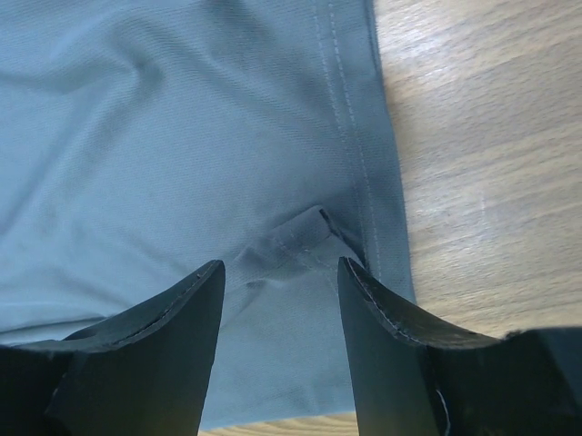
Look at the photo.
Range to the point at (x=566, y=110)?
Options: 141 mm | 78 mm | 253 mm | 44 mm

141 mm

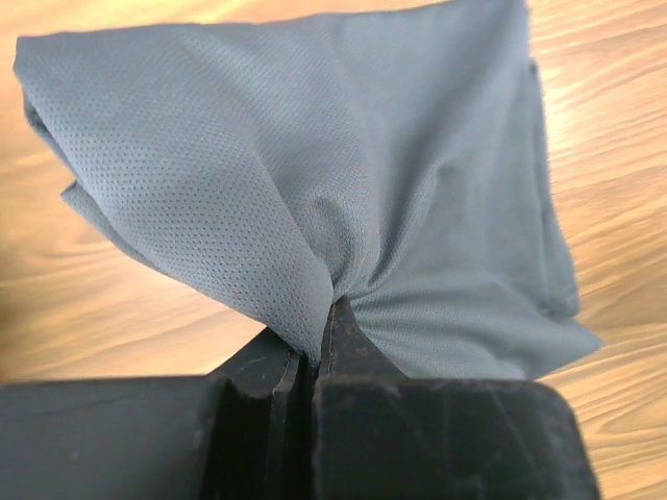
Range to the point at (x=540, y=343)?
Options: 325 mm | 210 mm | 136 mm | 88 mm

210 mm

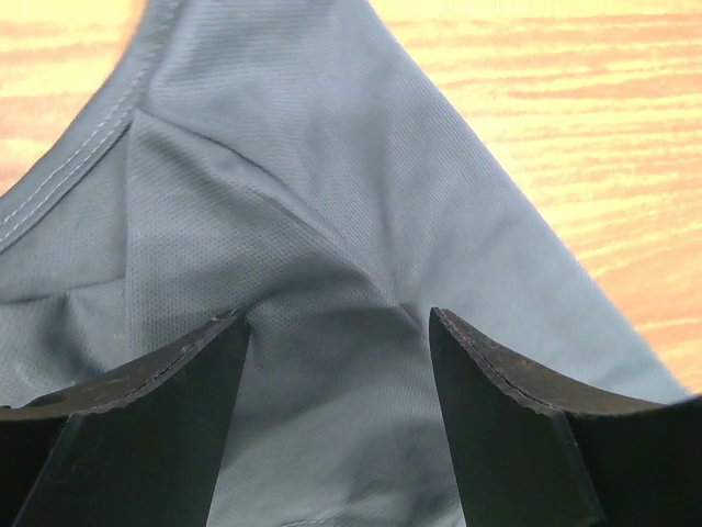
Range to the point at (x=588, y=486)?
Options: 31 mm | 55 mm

55 mm

